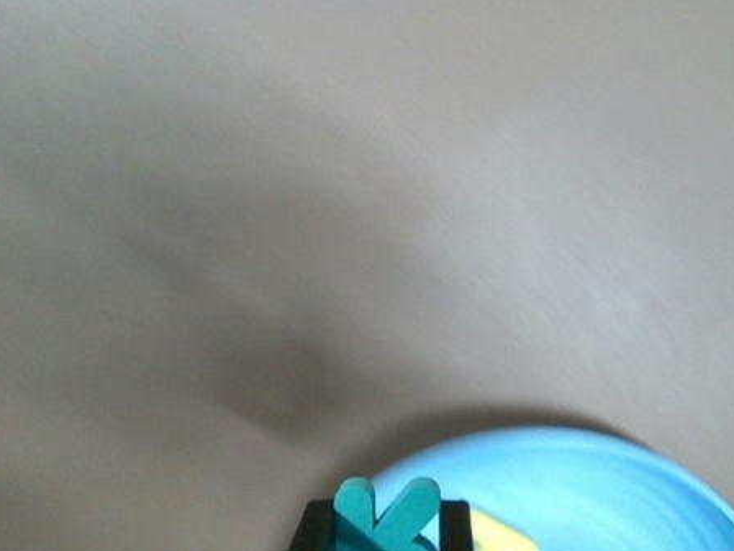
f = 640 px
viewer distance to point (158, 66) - 23.9 centimetres.
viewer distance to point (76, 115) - 24.2 centimetres.
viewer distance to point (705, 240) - 23.1 centimetres.
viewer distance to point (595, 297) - 23.5 centimetres.
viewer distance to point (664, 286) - 23.3 centimetres.
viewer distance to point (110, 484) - 25.1 centimetres.
